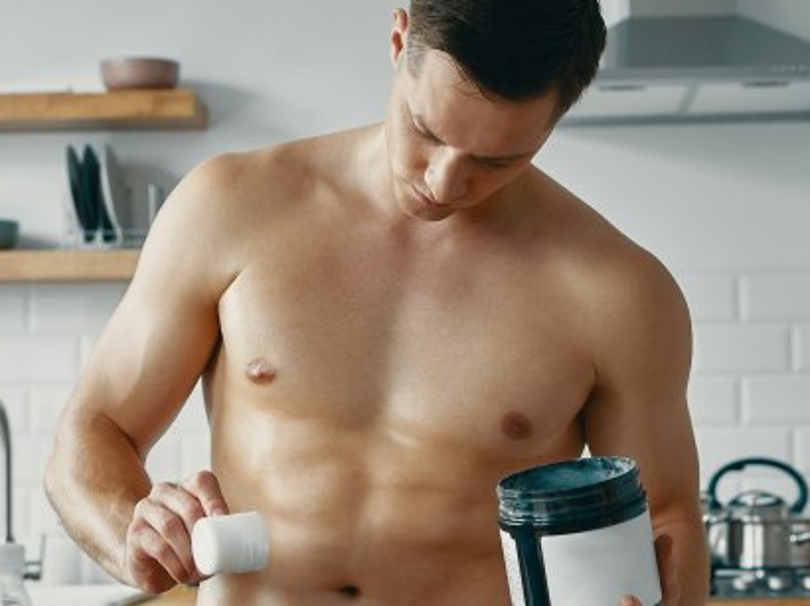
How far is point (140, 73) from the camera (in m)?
3.799
